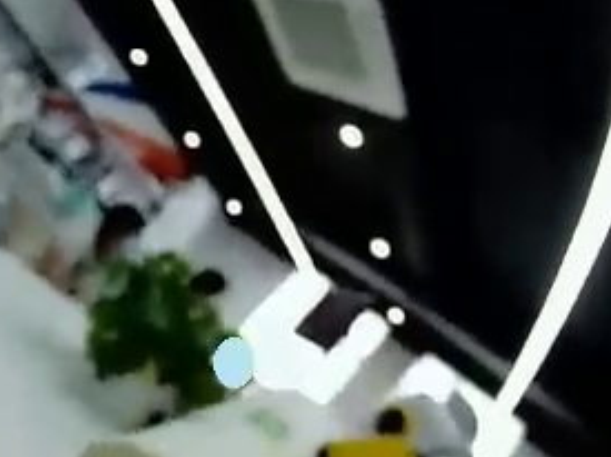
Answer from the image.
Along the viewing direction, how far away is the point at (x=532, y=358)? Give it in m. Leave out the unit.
3.60
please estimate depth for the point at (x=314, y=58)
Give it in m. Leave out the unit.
2.64
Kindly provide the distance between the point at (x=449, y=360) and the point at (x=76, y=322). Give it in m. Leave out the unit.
4.67
